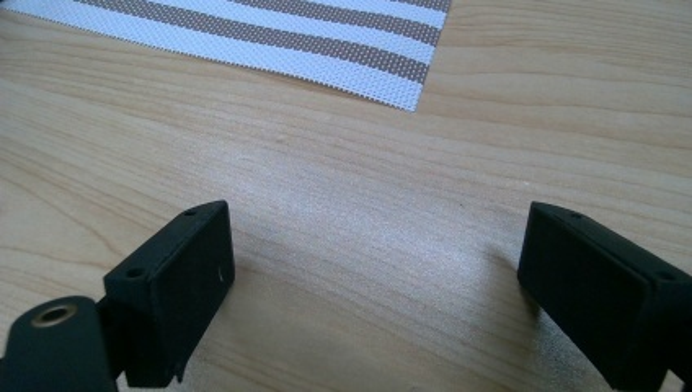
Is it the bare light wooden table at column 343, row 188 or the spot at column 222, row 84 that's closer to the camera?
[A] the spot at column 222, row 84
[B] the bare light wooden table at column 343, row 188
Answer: B
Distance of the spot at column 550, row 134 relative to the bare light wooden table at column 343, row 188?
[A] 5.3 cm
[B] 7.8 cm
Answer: B
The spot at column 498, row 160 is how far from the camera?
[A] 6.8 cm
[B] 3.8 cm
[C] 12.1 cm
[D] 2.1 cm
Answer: C
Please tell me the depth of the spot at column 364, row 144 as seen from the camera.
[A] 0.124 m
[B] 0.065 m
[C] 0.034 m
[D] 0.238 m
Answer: A
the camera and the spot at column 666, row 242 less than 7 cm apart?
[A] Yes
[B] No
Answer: B
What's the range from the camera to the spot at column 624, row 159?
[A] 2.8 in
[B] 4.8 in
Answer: B
